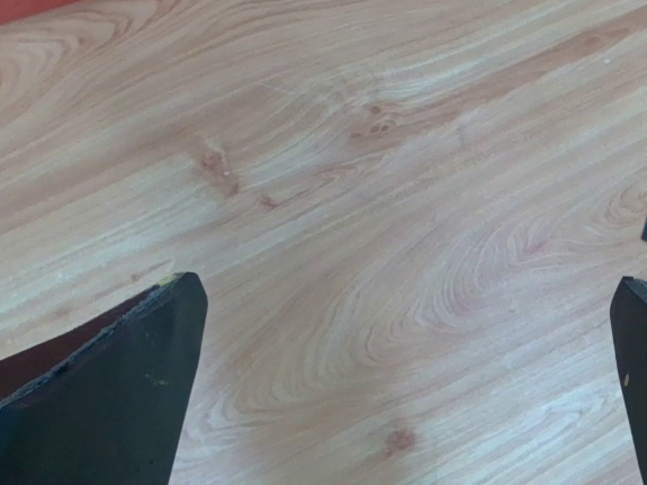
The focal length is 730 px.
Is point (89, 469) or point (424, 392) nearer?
point (89, 469)

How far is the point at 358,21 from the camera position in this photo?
16.12 inches

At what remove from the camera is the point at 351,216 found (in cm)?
39.4

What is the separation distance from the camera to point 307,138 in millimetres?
398

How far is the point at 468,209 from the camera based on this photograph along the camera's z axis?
0.40 metres

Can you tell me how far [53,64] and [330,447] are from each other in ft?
0.80

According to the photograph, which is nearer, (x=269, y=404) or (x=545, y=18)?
(x=269, y=404)

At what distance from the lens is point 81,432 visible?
101mm

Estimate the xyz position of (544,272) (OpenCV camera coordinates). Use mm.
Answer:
(123, 17, 397)

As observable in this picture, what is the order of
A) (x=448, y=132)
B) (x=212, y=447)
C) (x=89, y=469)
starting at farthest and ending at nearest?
(x=448, y=132) → (x=212, y=447) → (x=89, y=469)

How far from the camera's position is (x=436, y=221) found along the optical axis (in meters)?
0.40

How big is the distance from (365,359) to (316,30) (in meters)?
0.18

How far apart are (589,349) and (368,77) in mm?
195

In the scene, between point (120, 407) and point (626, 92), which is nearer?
point (120, 407)

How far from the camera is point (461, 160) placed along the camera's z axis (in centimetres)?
40.3

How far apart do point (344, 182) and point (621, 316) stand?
0.872 feet

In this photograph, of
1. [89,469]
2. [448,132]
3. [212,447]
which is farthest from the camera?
[448,132]

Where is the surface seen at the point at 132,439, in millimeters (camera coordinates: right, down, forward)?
(-29, 30, 118)

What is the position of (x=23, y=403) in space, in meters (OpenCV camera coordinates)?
(-0.034, 0.018, 0.089)

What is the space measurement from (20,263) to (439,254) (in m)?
0.21

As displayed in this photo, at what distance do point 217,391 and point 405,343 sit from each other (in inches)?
3.87

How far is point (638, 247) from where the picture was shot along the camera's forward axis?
1.323 feet

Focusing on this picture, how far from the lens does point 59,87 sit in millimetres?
393
